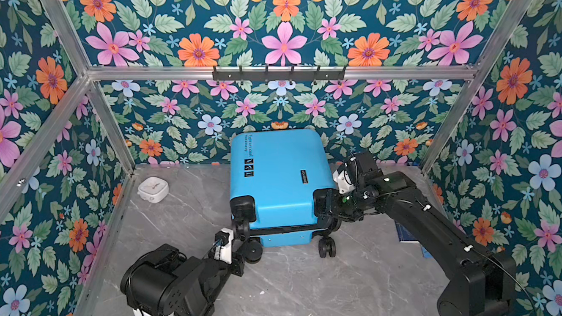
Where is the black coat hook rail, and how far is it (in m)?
(318, 75), 0.927 m
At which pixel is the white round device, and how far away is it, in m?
(154, 190), 1.103 m
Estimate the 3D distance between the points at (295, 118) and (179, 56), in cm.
42.4
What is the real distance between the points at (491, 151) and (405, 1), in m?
0.497
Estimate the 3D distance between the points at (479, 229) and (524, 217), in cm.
17.2
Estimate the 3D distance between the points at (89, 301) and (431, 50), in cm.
124.9
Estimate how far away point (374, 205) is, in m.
0.638
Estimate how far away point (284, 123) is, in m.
1.111
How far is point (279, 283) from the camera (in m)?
0.924
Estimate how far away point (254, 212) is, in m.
0.852
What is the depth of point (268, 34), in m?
0.866
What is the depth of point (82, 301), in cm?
93.6
